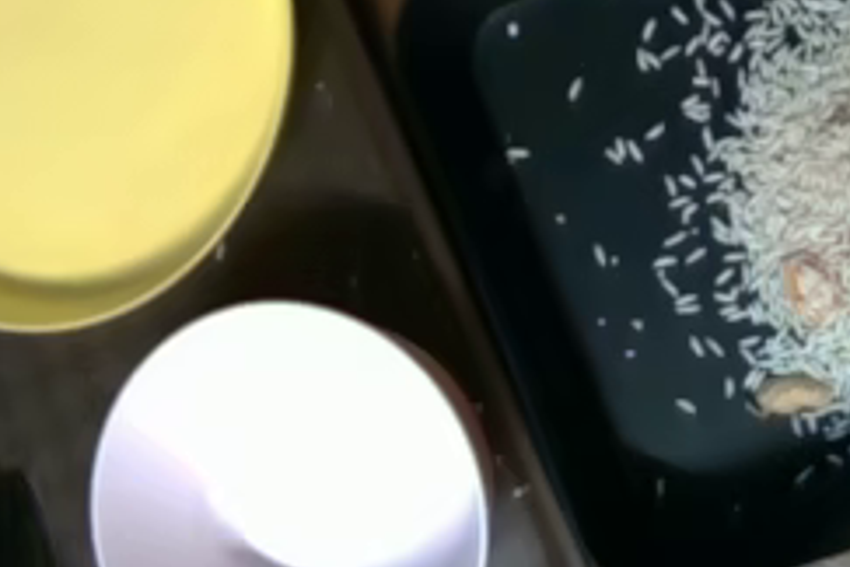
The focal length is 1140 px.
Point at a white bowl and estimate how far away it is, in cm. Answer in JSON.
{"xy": [288, 477], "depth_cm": 35.8}
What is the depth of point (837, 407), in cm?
32.5
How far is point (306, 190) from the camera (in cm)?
36.5
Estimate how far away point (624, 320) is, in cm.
34.1
